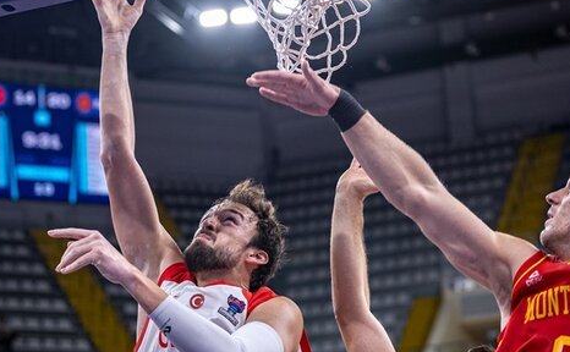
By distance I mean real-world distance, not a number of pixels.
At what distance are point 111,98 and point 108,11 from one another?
400 mm

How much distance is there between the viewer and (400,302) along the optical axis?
53.4 feet

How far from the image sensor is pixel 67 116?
17.5 meters

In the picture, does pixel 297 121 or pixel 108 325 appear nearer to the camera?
pixel 108 325

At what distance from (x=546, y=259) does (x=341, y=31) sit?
1976mm

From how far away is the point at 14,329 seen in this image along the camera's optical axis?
1609 centimetres

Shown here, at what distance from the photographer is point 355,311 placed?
3.92m

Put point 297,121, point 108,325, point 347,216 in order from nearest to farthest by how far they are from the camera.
1. point 347,216
2. point 108,325
3. point 297,121

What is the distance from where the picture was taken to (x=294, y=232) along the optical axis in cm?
1856

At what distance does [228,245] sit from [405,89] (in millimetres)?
15686

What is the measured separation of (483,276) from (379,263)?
1395cm

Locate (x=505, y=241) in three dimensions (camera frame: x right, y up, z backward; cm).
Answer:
(63, -19, -336)

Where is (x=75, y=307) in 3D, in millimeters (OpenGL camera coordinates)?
(-3028, -1898, -17004)

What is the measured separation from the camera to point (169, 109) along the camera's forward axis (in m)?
20.0

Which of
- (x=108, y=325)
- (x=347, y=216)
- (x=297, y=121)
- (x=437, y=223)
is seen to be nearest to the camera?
(x=437, y=223)

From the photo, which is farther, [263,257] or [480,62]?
[480,62]

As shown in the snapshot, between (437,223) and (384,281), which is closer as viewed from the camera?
(437,223)

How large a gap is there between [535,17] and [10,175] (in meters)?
8.62

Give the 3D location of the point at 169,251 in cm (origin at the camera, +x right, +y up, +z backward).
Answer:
(-44, -29, -451)

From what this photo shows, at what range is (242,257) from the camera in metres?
4.44

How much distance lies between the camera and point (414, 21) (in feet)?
58.7

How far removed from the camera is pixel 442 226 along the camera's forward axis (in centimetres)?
330

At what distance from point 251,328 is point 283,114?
16.6 metres
